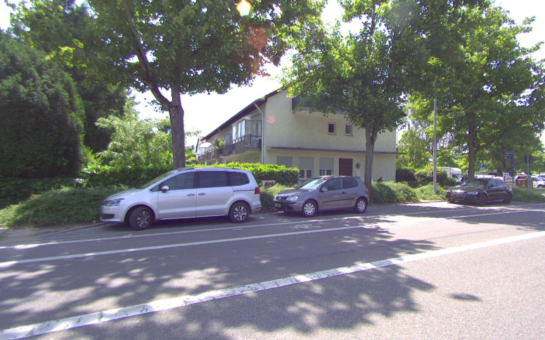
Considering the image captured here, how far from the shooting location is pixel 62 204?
9549 millimetres

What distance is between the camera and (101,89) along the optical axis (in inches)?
981

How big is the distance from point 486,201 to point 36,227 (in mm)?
20626

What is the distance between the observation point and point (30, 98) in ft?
39.6

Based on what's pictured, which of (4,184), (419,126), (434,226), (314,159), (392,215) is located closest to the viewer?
(434,226)

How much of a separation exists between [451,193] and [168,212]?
1547 centimetres

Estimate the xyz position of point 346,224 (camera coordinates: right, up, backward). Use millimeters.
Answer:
(2182, -1525, -9026)

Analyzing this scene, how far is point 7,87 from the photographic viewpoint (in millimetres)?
11555

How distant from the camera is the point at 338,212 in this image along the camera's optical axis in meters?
11.9

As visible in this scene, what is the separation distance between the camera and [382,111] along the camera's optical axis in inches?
618

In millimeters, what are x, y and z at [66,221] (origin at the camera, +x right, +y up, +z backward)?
(-6023, -1462, -9220)

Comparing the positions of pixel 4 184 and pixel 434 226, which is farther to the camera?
pixel 4 184

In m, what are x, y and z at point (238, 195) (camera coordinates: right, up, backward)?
(-1.07, -0.79, -9.90)

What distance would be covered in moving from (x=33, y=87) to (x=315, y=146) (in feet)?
53.8

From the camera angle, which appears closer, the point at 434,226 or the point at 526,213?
the point at 434,226

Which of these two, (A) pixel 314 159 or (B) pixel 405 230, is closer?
(B) pixel 405 230

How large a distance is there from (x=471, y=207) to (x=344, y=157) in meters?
11.8

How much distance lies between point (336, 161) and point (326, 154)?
1056 mm

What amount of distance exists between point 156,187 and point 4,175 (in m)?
7.84

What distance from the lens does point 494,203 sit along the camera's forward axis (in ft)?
54.5

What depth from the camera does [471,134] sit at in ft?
70.8

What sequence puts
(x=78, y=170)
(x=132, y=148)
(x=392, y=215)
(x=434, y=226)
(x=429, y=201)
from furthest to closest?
(x=429, y=201), (x=132, y=148), (x=78, y=170), (x=392, y=215), (x=434, y=226)

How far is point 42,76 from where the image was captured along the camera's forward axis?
12.9m
